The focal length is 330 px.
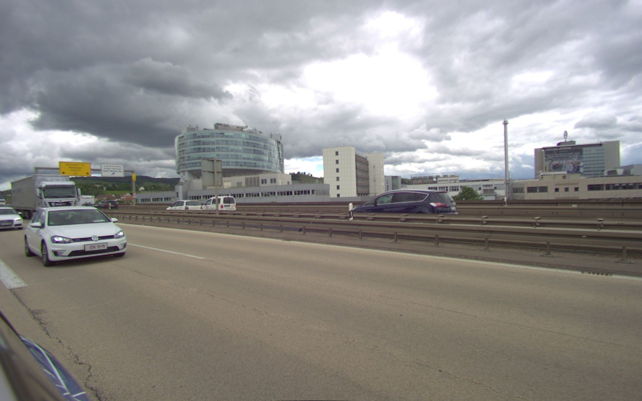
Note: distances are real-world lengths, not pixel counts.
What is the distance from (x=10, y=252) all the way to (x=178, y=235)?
5531 mm

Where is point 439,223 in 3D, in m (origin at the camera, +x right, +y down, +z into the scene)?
(4.16, 0.77, 11.22)

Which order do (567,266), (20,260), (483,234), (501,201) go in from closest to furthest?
(567,266) < (483,234) < (20,260) < (501,201)

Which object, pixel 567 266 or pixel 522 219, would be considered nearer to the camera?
pixel 567 266

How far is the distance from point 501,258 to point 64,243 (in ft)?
36.7

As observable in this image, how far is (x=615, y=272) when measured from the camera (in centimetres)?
612

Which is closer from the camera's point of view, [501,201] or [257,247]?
[257,247]

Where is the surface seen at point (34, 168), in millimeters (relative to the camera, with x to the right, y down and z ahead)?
(-46239, -4964, 54842)

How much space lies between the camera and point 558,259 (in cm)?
719

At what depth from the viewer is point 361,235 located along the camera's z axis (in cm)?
1127

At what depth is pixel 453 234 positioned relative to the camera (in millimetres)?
8842

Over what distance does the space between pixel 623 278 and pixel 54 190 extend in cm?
3826

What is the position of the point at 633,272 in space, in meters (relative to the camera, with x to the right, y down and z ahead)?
(5.84, 1.32, 6.15)

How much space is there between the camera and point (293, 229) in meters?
14.2

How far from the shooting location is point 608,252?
754 cm

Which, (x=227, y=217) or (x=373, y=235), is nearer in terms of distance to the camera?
(x=373, y=235)

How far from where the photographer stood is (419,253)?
28.6 feet

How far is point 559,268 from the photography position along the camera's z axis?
663 centimetres

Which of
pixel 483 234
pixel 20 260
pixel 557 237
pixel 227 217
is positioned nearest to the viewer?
pixel 557 237

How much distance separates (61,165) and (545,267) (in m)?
70.2

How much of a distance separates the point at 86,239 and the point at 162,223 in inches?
467

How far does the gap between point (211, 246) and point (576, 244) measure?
396 inches

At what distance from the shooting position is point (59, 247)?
9.08 m
